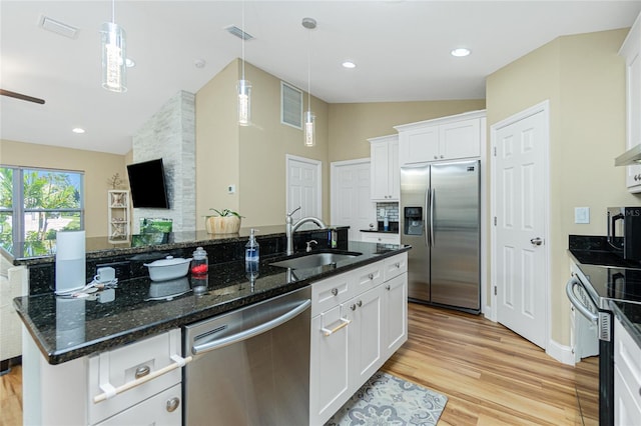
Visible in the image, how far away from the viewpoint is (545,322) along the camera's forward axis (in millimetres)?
2639

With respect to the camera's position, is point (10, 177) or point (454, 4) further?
point (10, 177)

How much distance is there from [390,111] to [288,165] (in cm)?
185

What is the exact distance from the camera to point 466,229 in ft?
11.5

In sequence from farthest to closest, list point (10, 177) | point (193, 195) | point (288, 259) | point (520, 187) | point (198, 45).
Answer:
point (10, 177), point (193, 195), point (198, 45), point (520, 187), point (288, 259)

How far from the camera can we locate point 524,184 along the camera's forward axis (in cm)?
287

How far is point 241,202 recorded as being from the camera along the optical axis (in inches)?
154

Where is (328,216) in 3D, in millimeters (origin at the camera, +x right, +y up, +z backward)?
(133, -62, -5402)

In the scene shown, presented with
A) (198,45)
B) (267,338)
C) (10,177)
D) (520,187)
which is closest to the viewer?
(267,338)

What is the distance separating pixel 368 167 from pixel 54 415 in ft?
15.4

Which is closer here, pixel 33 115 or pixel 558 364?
pixel 558 364

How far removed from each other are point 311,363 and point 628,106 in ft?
9.35

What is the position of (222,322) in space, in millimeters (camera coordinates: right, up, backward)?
(-348, -391, -1085)

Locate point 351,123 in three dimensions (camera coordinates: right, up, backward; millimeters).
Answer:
(522, 1533, -5211)

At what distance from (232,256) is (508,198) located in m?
2.76

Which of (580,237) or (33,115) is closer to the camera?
(580,237)

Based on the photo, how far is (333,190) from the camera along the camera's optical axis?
538 cm

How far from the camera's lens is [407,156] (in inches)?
160

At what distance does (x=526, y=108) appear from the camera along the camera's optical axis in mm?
2838

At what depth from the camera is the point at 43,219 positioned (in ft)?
19.3

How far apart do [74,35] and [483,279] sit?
5330mm

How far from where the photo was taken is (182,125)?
14.7 ft

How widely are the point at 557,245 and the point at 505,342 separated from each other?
39.7 inches
